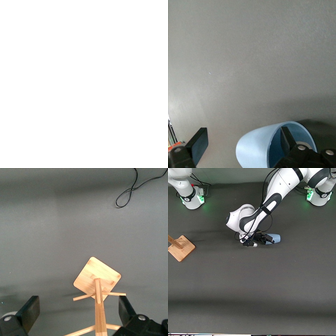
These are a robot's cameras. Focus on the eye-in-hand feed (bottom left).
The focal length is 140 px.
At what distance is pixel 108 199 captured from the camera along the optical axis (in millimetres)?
566

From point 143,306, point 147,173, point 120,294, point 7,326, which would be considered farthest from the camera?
point 143,306

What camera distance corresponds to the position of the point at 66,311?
0.647m

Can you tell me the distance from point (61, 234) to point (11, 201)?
0.858 ft

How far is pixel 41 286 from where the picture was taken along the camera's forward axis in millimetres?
637

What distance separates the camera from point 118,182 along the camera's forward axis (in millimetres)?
554

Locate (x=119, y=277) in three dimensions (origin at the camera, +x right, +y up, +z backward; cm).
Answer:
(15.8, -11.4, -60.0)

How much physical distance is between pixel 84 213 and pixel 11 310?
58.3 centimetres

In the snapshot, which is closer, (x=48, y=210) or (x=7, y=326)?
(x=7, y=326)

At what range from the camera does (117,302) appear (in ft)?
2.054

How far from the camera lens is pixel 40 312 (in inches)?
25.80

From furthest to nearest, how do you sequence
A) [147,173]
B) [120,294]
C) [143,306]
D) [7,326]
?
[143,306] > [147,173] > [120,294] > [7,326]

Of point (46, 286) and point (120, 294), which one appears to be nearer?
point (120, 294)

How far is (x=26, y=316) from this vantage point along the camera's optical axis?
11.9 centimetres

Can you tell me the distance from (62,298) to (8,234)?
38.4 cm

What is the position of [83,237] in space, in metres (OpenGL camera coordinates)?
(-0.004, 0.063, -0.594)

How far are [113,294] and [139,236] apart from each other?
0.282 metres

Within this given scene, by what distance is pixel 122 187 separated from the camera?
556mm

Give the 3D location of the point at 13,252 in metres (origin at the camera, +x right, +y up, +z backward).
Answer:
(-0.322, -0.004, -0.622)

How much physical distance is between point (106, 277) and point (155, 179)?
1.498ft

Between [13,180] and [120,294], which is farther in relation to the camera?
[13,180]

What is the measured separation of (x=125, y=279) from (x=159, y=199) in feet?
1.200

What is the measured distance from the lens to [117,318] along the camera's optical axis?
637 millimetres
